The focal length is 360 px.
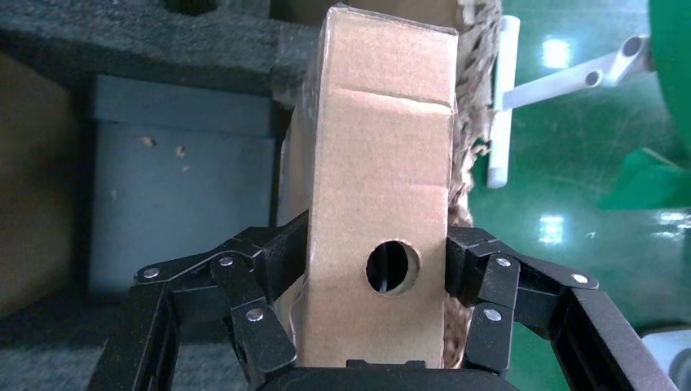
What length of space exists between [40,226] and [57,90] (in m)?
0.121

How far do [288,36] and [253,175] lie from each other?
16.7 centimetres

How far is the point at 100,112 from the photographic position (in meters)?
0.330

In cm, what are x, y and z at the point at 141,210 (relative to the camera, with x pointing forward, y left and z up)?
(37.0, 21.6, -1.2)

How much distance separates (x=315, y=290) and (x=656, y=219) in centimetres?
156.4

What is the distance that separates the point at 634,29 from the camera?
3.770 feet

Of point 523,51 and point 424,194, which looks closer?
point 424,194

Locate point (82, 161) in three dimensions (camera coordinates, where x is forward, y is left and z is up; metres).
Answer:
(0.350, 0.264, 0.038)

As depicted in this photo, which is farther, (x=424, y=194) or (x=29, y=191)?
(x=29, y=191)

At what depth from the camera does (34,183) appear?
0.303 m

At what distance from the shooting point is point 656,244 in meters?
1.249

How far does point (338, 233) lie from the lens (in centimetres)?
12.2

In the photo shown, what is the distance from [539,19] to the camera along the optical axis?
1048mm

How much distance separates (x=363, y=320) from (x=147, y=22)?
0.262 m

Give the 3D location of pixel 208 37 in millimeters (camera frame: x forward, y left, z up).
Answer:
(266, 105, 122)

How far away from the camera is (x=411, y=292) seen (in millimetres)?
127

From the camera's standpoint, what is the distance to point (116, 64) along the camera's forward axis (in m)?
0.285

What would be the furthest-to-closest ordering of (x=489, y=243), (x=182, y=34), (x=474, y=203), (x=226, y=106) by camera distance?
(x=474, y=203) → (x=226, y=106) → (x=182, y=34) → (x=489, y=243)

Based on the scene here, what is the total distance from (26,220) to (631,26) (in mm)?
1576

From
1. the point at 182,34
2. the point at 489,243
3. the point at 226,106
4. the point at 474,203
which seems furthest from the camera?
the point at 474,203

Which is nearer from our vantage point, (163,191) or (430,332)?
(430,332)

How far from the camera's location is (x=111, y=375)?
7.1 cm

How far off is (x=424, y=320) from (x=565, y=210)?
3.898ft
